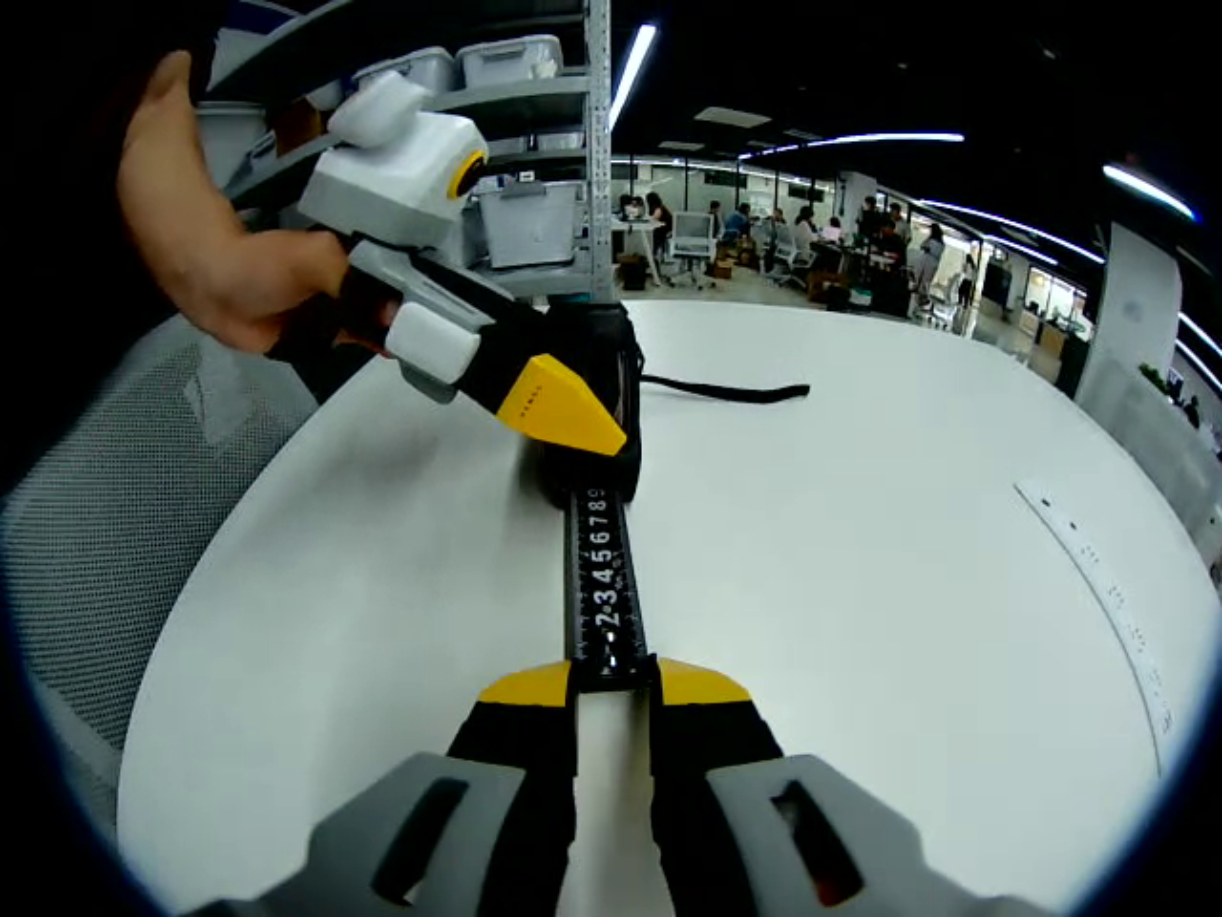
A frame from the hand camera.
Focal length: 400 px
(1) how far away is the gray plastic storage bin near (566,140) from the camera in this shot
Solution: 1584 mm
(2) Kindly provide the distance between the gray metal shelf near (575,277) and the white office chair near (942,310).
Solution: 5457 mm
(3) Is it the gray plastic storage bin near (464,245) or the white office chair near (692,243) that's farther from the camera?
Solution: the white office chair
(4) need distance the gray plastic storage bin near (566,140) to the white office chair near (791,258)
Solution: 3547 mm
